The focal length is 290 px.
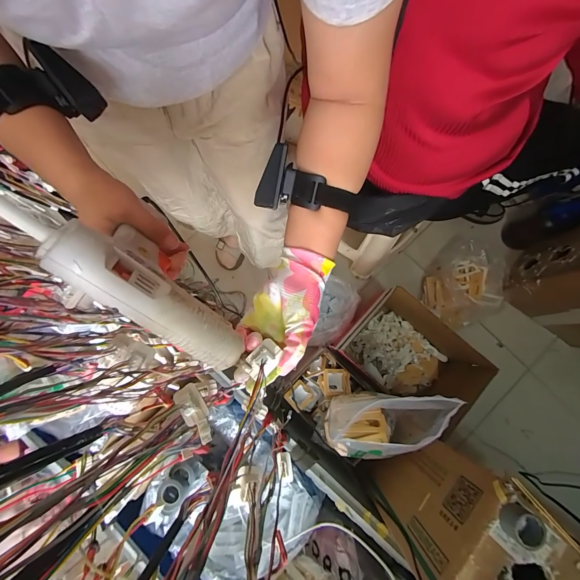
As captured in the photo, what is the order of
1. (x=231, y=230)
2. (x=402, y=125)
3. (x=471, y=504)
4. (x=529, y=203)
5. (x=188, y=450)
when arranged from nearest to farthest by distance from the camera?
(x=188, y=450) → (x=402, y=125) → (x=471, y=504) → (x=231, y=230) → (x=529, y=203)

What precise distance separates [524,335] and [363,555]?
92.7 cm

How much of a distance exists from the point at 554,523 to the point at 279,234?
0.741 metres

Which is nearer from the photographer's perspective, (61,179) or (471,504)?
(61,179)

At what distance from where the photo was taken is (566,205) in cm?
97.5

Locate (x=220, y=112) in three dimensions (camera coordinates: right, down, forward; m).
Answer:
(-0.107, -0.272, 0.451)

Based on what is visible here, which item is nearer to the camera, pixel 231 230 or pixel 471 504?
pixel 471 504

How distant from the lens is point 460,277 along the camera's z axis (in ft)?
3.472

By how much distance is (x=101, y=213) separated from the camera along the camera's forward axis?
26.5 centimetres

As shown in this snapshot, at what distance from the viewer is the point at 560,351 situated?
44.06 inches

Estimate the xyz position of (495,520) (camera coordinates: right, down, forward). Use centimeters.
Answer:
(31.7, 35.4, 45.3)

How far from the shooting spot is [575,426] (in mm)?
1049

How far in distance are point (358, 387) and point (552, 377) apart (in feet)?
2.694

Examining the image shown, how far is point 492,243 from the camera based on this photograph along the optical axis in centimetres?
115.6

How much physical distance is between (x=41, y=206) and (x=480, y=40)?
3.141 feet

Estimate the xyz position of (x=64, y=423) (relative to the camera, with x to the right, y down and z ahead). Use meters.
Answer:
(-0.585, 0.346, 0.765)

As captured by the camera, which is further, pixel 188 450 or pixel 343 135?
pixel 188 450

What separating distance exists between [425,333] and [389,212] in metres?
0.579

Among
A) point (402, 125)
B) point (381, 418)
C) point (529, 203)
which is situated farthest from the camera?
point (529, 203)

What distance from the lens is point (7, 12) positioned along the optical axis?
190mm

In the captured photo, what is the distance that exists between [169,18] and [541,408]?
147.2cm

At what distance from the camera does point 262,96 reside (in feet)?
1.463

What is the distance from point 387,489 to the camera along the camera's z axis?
2.316ft
